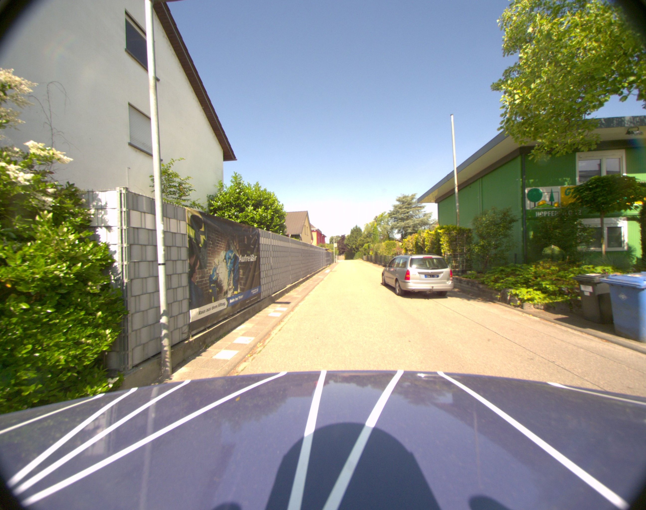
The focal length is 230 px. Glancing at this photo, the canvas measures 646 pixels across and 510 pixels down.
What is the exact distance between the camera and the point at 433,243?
12.2m

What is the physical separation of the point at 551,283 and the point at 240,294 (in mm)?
8406

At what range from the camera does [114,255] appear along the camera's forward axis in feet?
8.10

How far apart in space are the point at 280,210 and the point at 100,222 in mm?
11559

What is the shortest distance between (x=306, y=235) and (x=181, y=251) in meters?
26.9

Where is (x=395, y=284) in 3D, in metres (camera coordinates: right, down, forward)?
(2.66, 0.99, 8.49)

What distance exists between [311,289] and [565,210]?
11.5 meters

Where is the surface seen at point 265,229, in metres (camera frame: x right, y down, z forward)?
(-3.00, -1.42, 11.62)

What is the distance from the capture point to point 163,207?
7485 mm

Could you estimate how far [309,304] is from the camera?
7916 mm

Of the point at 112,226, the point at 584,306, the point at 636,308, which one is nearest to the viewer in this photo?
the point at 112,226

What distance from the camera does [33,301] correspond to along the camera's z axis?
1801mm

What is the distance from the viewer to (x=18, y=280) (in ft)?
6.07

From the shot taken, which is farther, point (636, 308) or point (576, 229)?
point (576, 229)

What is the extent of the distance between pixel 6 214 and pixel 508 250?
12.2 meters

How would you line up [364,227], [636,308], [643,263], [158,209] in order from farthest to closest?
1. [364,227]
2. [643,263]
3. [158,209]
4. [636,308]

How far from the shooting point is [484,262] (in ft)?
31.0

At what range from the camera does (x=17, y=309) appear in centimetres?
179

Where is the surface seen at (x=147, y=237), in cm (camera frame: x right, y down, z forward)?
(-221, -25, 284)

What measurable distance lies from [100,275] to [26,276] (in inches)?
22.7

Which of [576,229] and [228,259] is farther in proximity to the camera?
[576,229]

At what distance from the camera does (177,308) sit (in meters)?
3.38

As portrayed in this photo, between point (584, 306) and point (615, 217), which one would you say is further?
point (615, 217)
